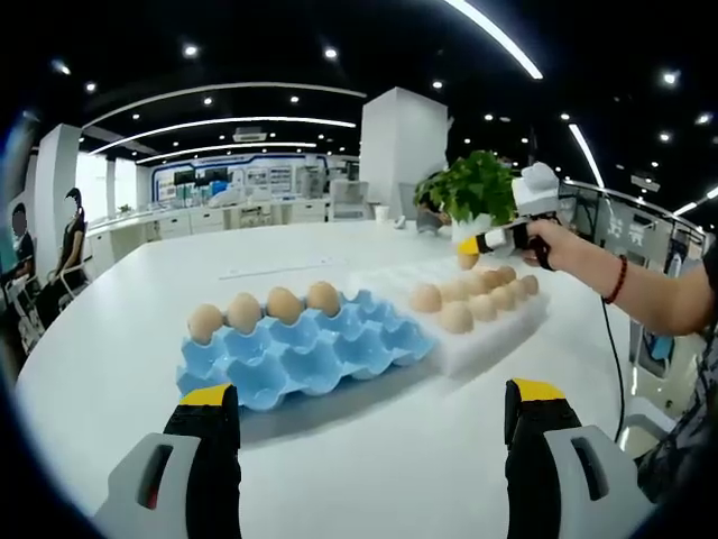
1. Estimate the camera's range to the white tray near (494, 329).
I'd estimate 24.1 cm.
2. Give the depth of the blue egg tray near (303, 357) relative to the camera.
The depth is 19.3 cm.
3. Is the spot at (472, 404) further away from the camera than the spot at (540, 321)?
No
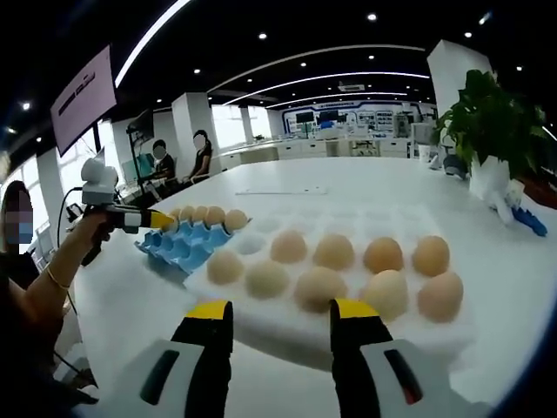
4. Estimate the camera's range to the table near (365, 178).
I'd estimate 53.3 cm.
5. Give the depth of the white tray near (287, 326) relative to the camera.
The depth is 12.3 cm.
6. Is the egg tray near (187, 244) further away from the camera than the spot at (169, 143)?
No
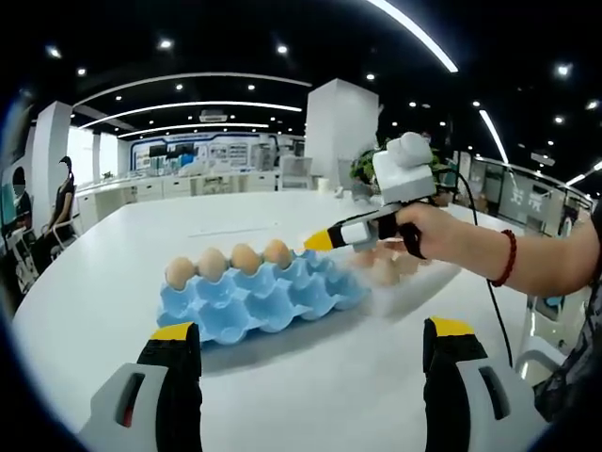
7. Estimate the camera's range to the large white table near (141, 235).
I'd estimate 39.6 cm.
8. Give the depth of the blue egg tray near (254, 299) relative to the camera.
The depth is 19.6 cm.
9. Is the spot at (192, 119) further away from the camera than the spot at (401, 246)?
Yes
